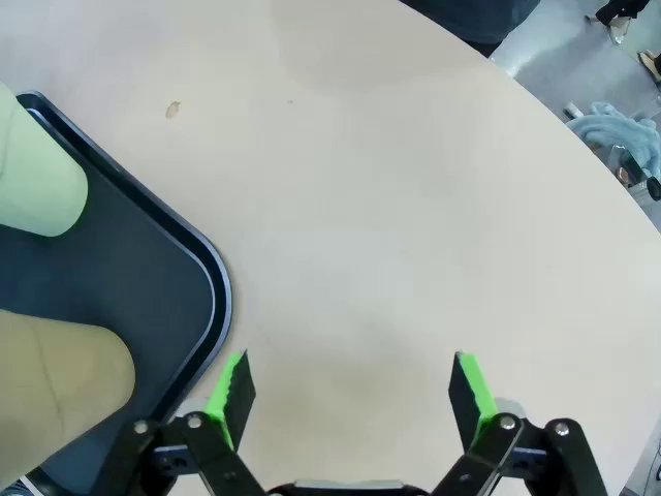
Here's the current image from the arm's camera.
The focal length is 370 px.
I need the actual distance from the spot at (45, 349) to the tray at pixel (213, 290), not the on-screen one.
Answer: Approx. 5.1 inches.
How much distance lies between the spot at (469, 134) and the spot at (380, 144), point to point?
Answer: Approx. 3.3 inches.
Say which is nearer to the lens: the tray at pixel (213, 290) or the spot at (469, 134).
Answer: The tray at pixel (213, 290).
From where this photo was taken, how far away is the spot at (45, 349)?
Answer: Approx. 5.1 inches.
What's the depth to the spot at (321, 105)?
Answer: Approx. 11.1 inches.
